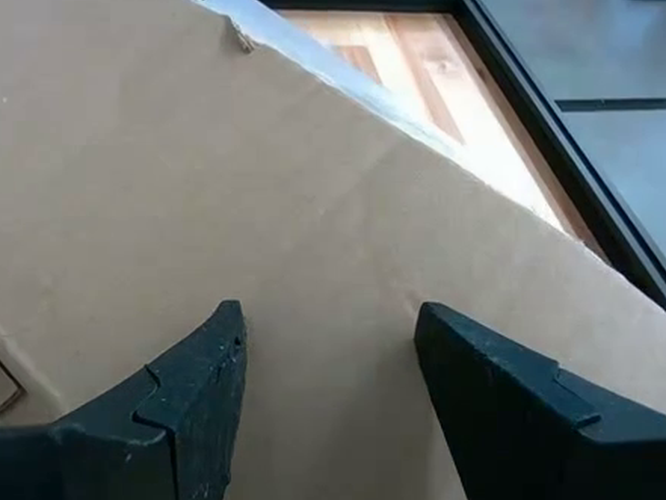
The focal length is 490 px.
Input: Estimate depth: the point at x=420, y=385. (in cm)
Output: 11.4 centimeters
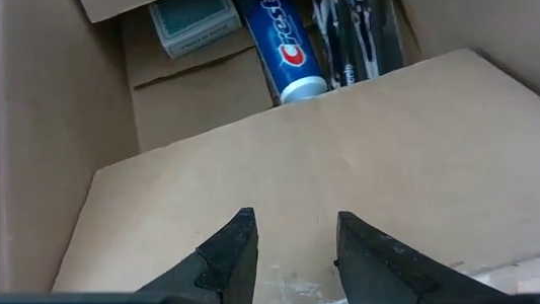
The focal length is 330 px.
Input: Estimate depth: the point at x=381, y=236. (in cm)
Output: 8.4 centimeters
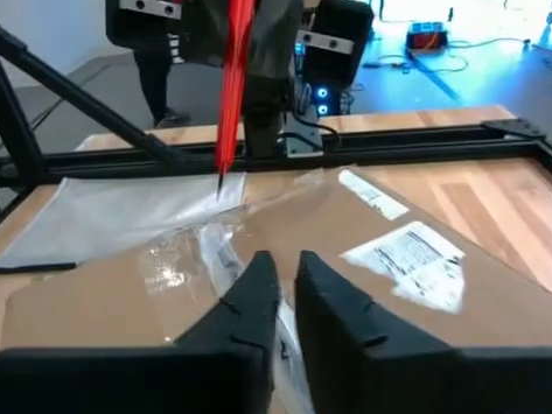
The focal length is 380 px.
Input: Estimate depth: the point at x=264, y=184. (in cm)
Output: 52.6 centimeters
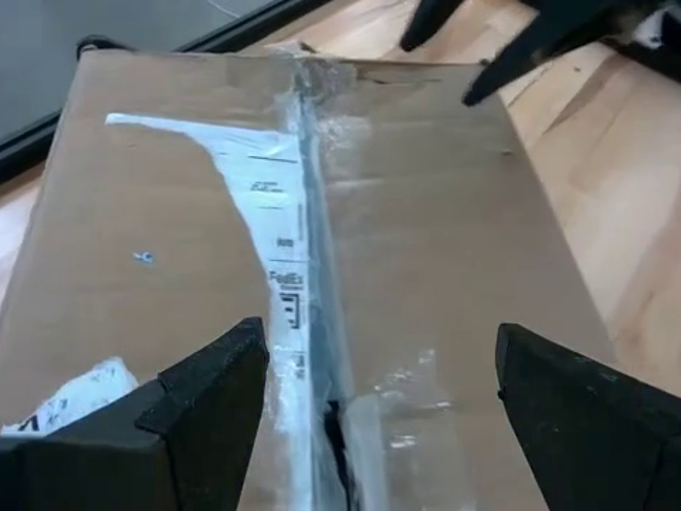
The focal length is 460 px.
Input: Estimate depth: the point at x=643, y=408. (in cm)
Output: 6.5 centimeters
